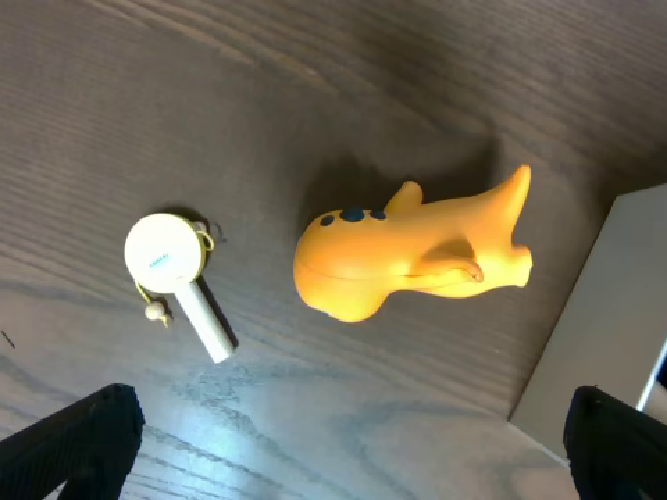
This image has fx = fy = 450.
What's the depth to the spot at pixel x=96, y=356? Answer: Roughly 0.292 metres.
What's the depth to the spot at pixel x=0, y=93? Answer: Roughly 0.297 metres.
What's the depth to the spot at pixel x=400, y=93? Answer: Roughly 0.318 metres.
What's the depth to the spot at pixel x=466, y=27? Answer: Roughly 0.325 metres.
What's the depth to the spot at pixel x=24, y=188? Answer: Roughly 0.295 metres.
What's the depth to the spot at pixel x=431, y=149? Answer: Roughly 0.317 metres.
